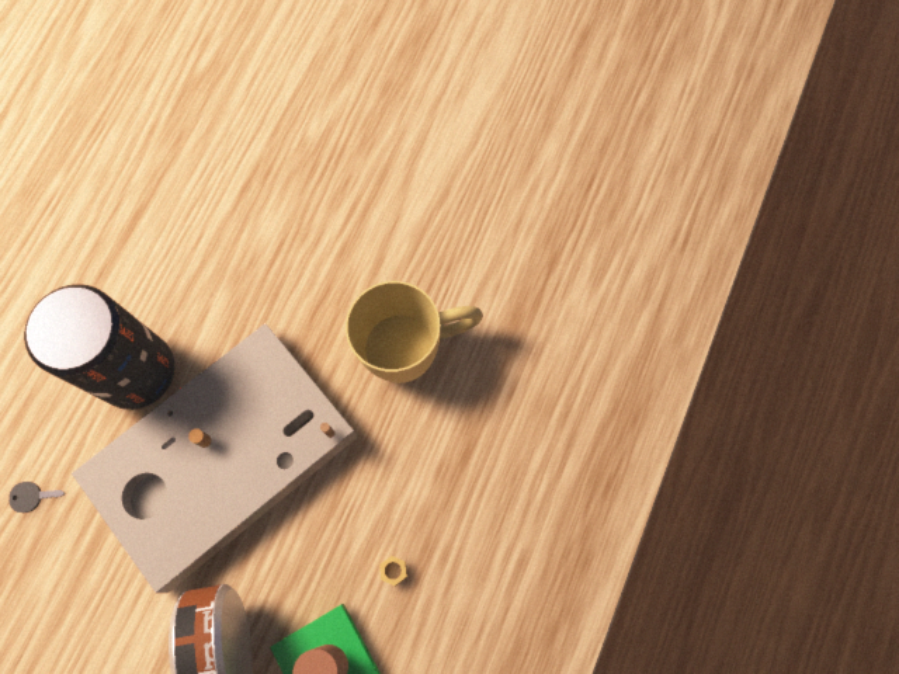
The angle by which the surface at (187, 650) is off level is 4 degrees.
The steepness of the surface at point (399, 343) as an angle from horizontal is 0 degrees.
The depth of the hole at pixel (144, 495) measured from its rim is 0.018 m.
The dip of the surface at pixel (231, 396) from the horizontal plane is 0 degrees.
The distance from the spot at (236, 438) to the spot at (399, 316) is 0.162 m.
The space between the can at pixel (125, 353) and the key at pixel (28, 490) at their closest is 0.075 m.
